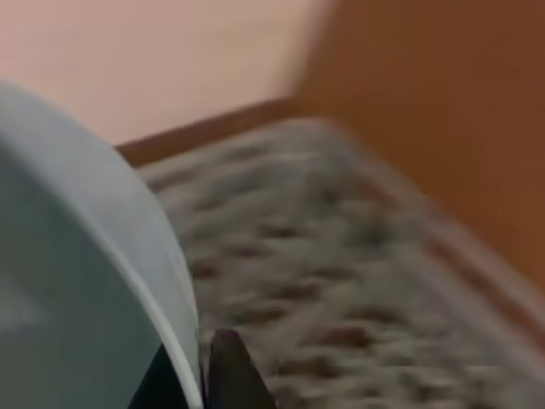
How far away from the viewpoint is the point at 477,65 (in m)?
0.636

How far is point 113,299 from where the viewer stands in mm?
117

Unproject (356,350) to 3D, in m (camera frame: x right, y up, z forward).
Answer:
(0.069, -0.125, 0.521)

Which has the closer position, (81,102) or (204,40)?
(81,102)

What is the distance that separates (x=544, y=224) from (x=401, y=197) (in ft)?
0.550

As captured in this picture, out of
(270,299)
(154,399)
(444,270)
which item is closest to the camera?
(154,399)

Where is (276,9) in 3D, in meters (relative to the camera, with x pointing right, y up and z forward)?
(0.003, 0.220, 0.649)

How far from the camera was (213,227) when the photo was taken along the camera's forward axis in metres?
0.539

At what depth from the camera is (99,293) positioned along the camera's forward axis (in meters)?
0.118

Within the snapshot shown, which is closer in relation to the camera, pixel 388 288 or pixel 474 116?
pixel 388 288

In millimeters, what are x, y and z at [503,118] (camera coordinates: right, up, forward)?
(236, 90, 638)

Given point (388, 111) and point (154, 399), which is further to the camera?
point (388, 111)

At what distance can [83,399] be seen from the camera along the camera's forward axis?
122mm

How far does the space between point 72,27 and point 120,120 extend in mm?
139

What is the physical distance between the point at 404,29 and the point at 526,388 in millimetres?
386

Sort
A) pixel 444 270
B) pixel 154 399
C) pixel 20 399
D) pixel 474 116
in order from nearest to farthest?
pixel 154 399
pixel 20 399
pixel 444 270
pixel 474 116

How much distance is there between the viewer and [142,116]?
1.970 feet

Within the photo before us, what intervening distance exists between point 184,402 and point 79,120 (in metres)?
0.498

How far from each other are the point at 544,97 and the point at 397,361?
0.298 m

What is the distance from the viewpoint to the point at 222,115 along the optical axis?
2.357 ft

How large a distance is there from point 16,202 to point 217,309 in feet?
1.290

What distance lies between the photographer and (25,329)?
0.123 meters

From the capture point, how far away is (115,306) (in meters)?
0.118
